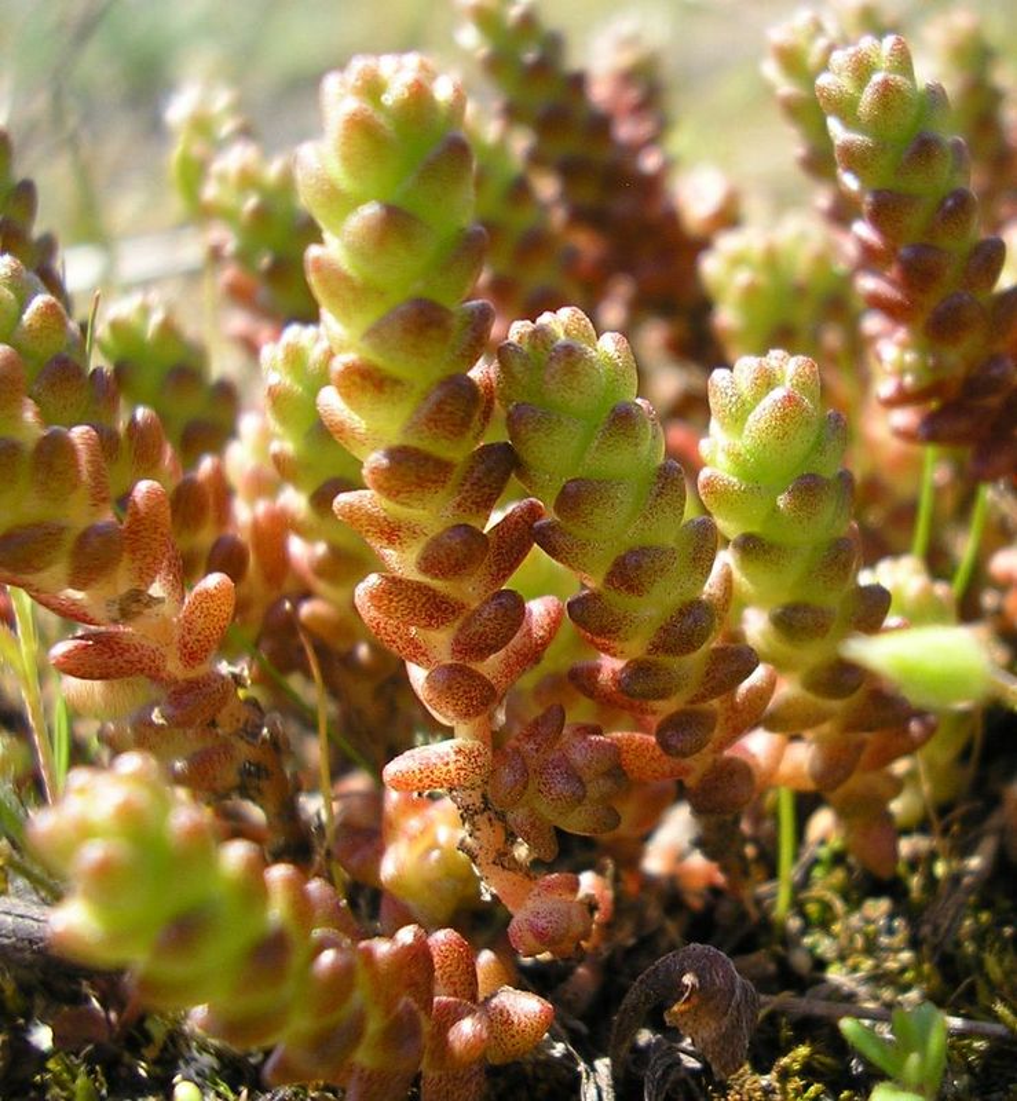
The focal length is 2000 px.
The overlapping leaf rosette at [430, 447] sits 9 cm from the camera.
The pink tinged leaf at [109, 655] sits 10 cm from the camera.
The spot at pixel [297, 357] sits 11 cm from the camera.
The green leaf at [928, 664] sits 8 cm from the camera.
The spot at pixel [763, 745] sits 11 cm from the camera.
The spot at pixel [940, 935] sits 11 cm from the camera.
As the crow flies, the green leaf at [928, 664] to the pink tinged leaf at [109, 655] is 4 cm.
